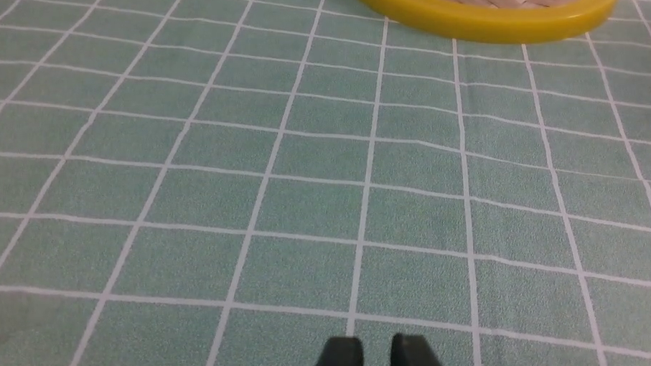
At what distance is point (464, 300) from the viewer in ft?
0.88

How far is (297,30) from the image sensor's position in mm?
432

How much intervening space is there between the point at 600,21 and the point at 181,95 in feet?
1.00

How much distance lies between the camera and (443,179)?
0.33 meters

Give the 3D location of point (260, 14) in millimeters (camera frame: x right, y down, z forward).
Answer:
(-43, -113, 446)

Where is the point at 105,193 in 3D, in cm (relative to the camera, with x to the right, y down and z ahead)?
(-10.1, 0.5, 30.3)

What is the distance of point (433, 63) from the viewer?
16.26 inches

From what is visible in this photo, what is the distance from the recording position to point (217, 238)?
11.29 inches

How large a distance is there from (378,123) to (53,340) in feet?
0.65

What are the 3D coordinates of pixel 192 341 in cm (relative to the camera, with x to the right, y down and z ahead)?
(-5.0, 6.0, 24.5)

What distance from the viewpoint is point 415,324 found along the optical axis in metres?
0.26

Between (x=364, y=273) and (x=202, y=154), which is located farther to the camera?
(x=202, y=154)

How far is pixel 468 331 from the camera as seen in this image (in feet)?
0.84

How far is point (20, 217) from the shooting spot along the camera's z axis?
288 millimetres

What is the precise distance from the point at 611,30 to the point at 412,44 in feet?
0.51

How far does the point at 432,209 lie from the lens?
0.31 m

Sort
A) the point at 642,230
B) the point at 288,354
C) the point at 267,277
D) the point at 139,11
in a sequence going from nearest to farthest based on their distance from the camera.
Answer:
the point at 288,354 → the point at 267,277 → the point at 642,230 → the point at 139,11

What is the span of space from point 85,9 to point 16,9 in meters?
0.04

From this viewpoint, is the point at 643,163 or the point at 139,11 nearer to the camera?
the point at 643,163

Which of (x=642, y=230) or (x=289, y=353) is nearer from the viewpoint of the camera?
(x=289, y=353)

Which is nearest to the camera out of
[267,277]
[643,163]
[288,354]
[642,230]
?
[288,354]

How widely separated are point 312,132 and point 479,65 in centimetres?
13.3

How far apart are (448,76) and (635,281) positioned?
173 millimetres
